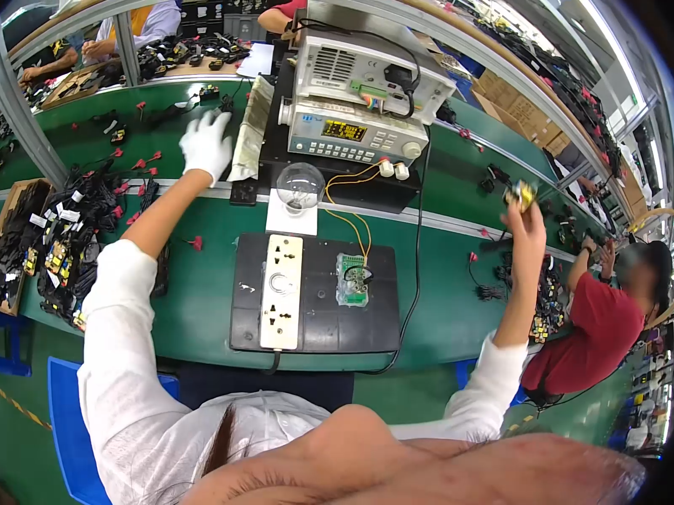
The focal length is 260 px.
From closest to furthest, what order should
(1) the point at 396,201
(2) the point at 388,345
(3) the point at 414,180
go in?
(2) the point at 388,345 < (3) the point at 414,180 < (1) the point at 396,201

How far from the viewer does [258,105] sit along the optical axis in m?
0.53

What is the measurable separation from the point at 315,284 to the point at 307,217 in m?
0.12

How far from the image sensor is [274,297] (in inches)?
13.79

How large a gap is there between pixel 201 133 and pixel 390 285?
441mm

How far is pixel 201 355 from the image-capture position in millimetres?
385

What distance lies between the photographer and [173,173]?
44.0 cm

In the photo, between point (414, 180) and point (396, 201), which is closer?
point (414, 180)

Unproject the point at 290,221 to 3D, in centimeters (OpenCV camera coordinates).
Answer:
(-7.7, -5.2, 43.3)

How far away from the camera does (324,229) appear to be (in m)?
0.45

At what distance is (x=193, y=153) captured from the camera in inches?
15.01

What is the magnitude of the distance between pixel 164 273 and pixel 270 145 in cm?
28.6

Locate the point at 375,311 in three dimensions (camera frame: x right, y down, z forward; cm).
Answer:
(6.5, 9.8, 42.6)

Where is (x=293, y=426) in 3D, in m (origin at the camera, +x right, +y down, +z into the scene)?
(-0.050, 0.218, 0.268)

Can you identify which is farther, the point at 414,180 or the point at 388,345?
the point at 414,180

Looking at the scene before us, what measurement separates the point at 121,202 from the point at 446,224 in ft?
2.36

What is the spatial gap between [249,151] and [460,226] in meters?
0.52

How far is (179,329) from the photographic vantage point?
0.39 metres

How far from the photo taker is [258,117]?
512mm

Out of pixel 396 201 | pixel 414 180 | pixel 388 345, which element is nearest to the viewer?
pixel 388 345

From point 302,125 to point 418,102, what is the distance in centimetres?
18.1

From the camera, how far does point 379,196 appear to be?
0.53m
